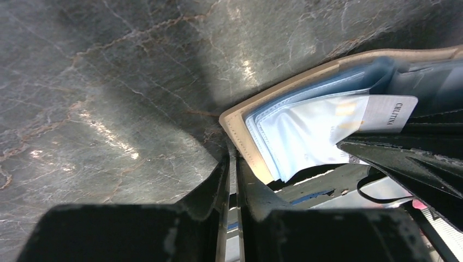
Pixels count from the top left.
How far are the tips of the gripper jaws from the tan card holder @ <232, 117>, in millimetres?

About 47 mm.

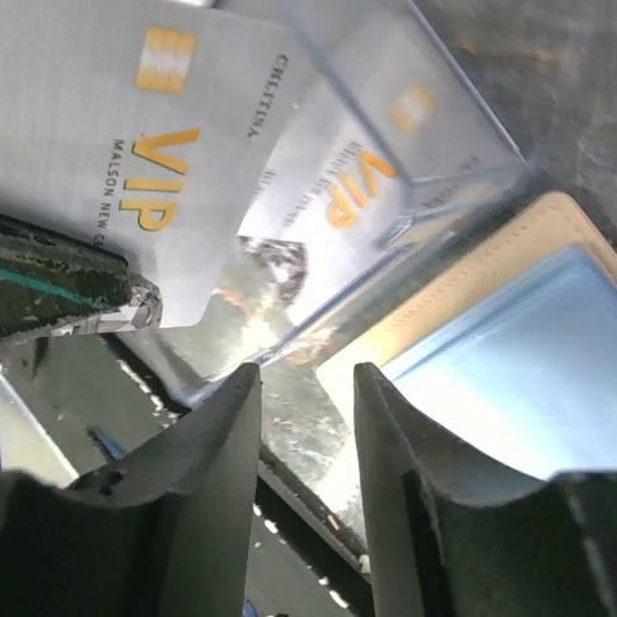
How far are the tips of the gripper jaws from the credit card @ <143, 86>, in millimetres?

About 81 mm.

